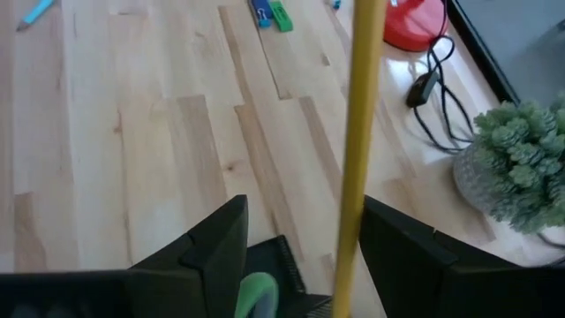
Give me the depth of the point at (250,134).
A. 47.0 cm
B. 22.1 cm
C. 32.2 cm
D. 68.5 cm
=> C
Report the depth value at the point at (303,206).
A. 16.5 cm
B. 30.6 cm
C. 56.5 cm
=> B
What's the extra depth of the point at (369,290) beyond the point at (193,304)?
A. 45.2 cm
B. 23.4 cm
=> B
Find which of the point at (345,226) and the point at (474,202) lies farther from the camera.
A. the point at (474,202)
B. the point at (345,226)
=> A
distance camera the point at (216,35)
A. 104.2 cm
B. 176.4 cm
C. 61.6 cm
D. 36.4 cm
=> D
